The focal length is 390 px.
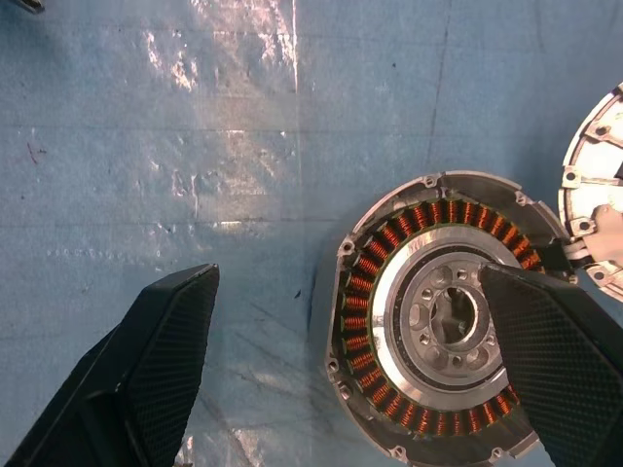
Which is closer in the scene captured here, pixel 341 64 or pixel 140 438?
pixel 140 438

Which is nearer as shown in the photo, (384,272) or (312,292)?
(384,272)

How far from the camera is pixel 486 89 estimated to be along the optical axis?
6.79 inches

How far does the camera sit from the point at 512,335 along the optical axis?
88mm

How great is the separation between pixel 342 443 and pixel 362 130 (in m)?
0.128

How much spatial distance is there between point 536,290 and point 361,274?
0.059 metres

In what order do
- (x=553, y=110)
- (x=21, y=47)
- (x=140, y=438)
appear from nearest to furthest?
(x=140, y=438) → (x=21, y=47) → (x=553, y=110)

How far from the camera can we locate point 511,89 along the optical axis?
0.175 meters

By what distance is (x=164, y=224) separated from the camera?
141 millimetres

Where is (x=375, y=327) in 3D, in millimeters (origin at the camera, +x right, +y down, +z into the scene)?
(23, 31, 130)

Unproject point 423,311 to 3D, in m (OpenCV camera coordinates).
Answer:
(0.040, 0.026, 0.133)

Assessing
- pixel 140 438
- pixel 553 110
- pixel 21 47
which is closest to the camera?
pixel 140 438

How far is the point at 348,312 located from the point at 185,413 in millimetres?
65

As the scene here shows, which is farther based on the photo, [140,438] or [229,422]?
[229,422]

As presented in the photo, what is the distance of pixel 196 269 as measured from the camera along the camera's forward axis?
96mm

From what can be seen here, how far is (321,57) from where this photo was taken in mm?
155

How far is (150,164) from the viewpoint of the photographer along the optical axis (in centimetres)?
14.0

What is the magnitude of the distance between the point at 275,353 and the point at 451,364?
6.4 centimetres

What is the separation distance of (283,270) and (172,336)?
0.080 m

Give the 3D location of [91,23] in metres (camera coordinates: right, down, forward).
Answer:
(-0.077, -0.076, 0.136)

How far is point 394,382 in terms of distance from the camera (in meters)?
0.131

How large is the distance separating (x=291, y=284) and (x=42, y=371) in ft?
0.301

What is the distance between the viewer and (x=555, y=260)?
138 millimetres
